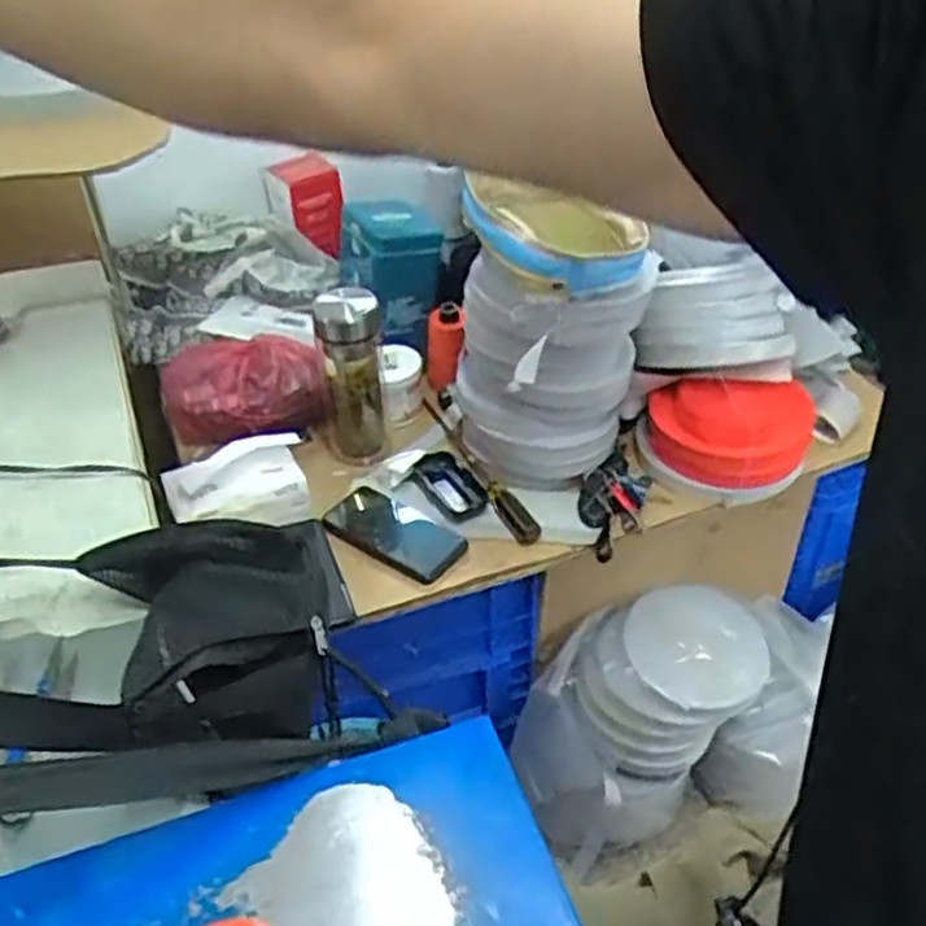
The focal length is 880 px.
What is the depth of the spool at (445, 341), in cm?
122.8
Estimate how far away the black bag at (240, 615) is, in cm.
52.9
